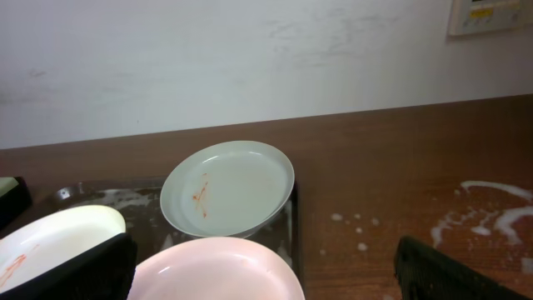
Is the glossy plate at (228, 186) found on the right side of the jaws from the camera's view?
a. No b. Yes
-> a
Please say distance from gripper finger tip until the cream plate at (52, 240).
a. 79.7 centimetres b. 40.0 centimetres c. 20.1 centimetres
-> b
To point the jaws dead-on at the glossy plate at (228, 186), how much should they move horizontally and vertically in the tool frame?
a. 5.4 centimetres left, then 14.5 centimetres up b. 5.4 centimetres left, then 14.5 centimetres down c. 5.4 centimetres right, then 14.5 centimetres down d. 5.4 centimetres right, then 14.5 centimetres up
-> b
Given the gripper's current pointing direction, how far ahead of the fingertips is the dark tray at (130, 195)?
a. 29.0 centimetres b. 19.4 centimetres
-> a
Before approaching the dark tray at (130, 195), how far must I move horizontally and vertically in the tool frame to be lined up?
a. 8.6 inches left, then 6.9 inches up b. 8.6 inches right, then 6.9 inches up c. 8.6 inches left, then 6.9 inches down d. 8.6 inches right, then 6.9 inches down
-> c
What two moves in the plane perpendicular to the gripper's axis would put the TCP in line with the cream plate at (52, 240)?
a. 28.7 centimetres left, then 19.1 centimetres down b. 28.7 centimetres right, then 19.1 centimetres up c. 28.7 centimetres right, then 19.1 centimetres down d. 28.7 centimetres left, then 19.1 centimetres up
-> a
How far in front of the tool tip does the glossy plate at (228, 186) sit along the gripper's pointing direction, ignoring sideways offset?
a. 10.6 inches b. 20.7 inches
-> a
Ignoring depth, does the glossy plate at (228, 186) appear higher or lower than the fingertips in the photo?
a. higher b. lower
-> a
